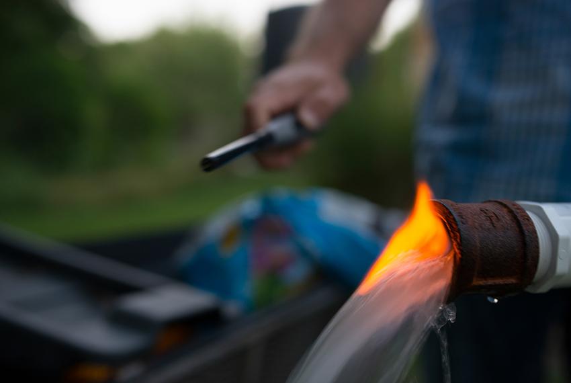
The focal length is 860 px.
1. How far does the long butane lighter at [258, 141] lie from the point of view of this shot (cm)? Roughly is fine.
109 centimeters.
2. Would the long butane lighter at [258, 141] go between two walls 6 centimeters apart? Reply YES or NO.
YES.
